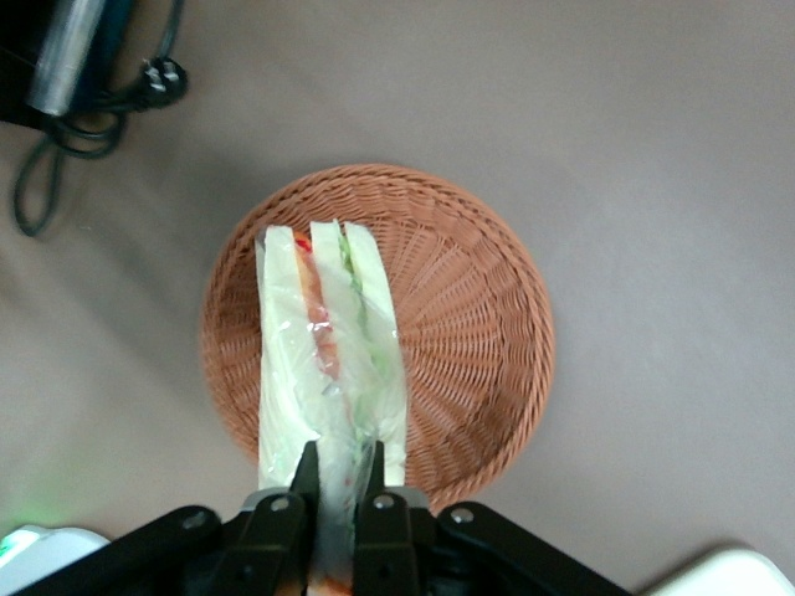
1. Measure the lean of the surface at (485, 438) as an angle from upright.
32°.
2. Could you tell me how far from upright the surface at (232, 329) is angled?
32°.
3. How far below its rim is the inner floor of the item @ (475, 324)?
0.04 meters.
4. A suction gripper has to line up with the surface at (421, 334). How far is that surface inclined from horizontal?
5°.
